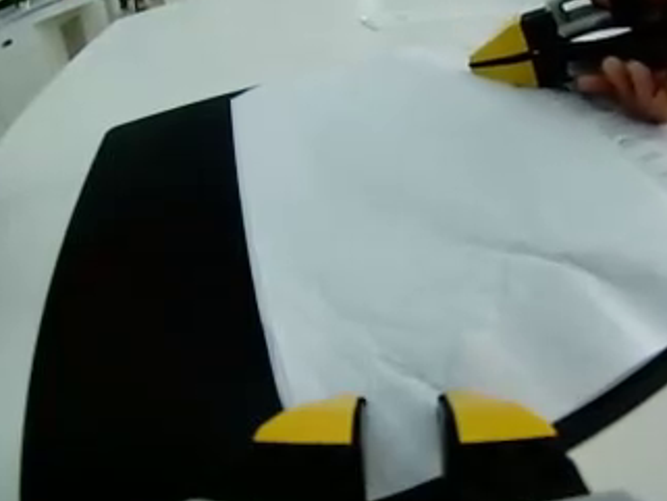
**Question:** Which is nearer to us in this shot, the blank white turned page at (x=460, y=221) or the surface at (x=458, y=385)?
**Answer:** surface at (x=458, y=385)

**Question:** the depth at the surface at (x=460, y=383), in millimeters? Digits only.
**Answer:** 128

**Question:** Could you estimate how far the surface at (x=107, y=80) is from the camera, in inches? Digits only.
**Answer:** 17

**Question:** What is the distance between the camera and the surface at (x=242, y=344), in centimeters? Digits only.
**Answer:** 16

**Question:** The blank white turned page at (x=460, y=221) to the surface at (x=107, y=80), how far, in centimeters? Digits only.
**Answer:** 46

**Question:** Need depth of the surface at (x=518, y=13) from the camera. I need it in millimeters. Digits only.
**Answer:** 439

